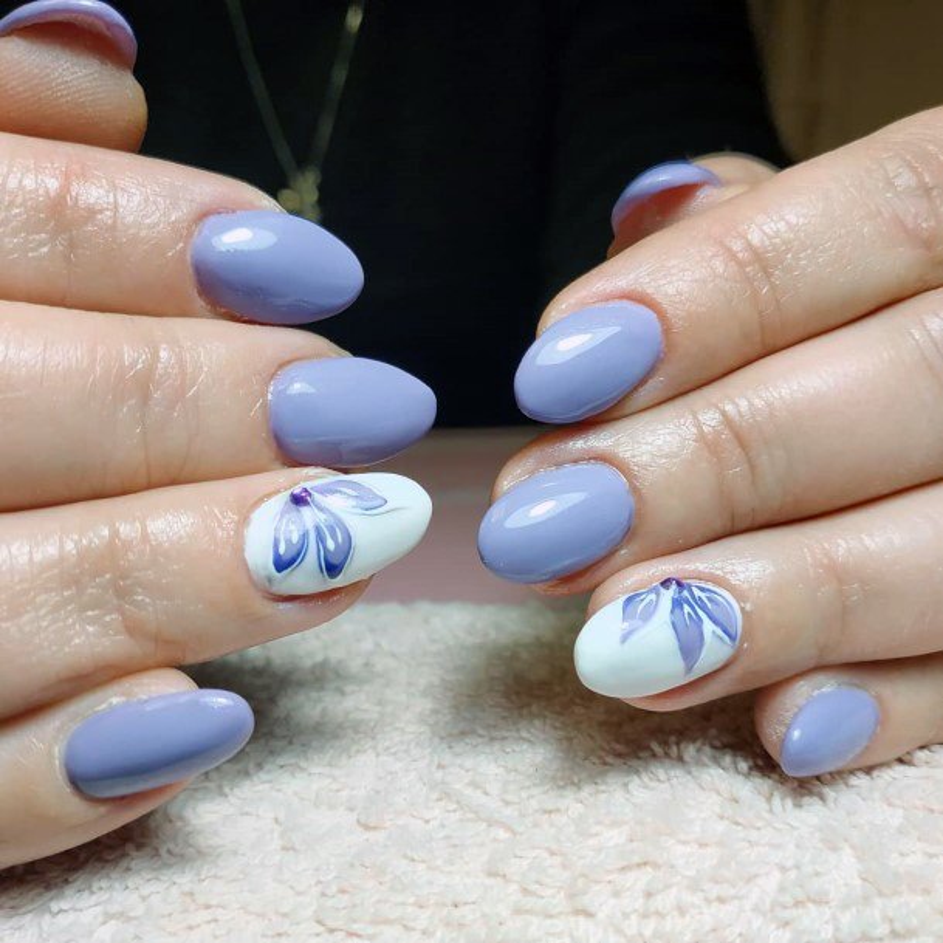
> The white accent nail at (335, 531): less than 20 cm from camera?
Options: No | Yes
Yes
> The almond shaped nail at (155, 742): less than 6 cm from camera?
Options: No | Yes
No
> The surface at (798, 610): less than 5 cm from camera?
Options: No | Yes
No
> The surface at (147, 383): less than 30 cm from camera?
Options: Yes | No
Yes
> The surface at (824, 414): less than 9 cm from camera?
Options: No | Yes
No
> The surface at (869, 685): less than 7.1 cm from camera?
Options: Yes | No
No
